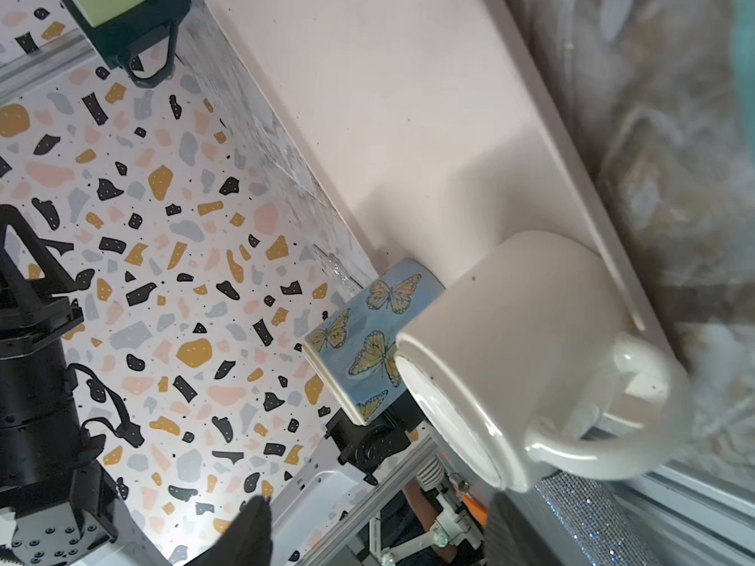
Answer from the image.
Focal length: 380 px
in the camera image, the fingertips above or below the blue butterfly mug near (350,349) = below
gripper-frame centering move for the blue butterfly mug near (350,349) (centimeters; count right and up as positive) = [-1.7, -7.1]
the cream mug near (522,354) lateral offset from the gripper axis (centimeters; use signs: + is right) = 5.5
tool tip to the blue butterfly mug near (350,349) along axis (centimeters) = 17.4
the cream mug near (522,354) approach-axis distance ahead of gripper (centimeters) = 5.3
